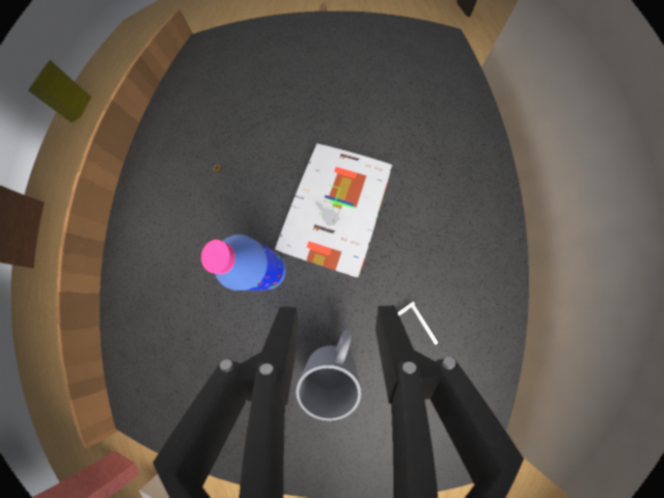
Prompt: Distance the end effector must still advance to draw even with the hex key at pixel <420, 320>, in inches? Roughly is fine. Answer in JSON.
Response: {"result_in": 7}

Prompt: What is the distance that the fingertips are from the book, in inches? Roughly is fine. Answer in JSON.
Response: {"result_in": 11}

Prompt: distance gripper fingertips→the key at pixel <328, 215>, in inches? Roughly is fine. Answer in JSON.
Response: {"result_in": 10}

